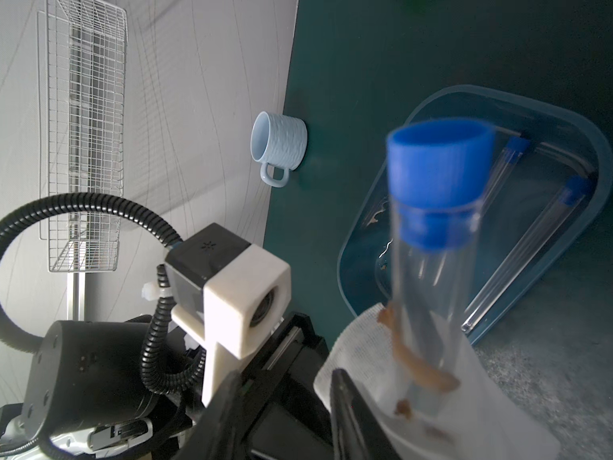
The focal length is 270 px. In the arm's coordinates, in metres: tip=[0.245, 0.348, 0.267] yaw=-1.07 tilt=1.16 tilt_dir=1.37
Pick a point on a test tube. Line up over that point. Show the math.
Test tube: pixel (576, 188)
Spot straight below the gripper: (558, 330)
Offset right in the picture ≈ 0.025 m
Offset up in the picture ≈ 0.105 m
Picture right, in the arm's axes = (cos(yaw), sin(yaw)) = (cos(-1.07), sin(-1.07)) = (0.480, -0.877)
Picture up, in the arm's axes = (-sin(yaw), cos(yaw)) = (0.877, 0.480)
Move = offset right * picture right + offset up * picture up = 0.025 * (0.480, -0.877) + 0.105 * (0.877, 0.480) = (0.104, 0.028) m
New position = tip + move = (0.245, 0.348) + (0.104, 0.028) = (0.349, 0.376) m
Distance to move = sqrt(0.104^2 + 0.028^2) = 0.108 m
Lined up to begin with (within 0.02 m)? 0.108 >= 0.02, so no
